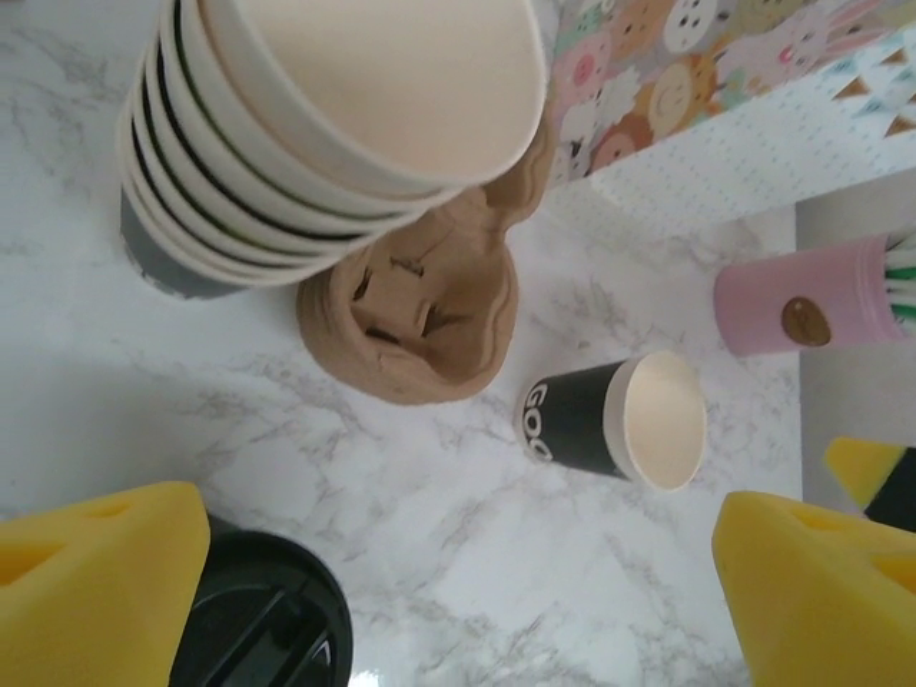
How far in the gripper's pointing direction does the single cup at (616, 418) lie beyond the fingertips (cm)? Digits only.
19.4

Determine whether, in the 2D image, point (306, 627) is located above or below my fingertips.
below

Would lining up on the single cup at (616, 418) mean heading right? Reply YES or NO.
YES

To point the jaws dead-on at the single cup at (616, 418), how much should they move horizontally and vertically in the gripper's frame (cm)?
right 8.8; down 12.7

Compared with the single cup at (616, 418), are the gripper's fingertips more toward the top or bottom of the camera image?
bottom

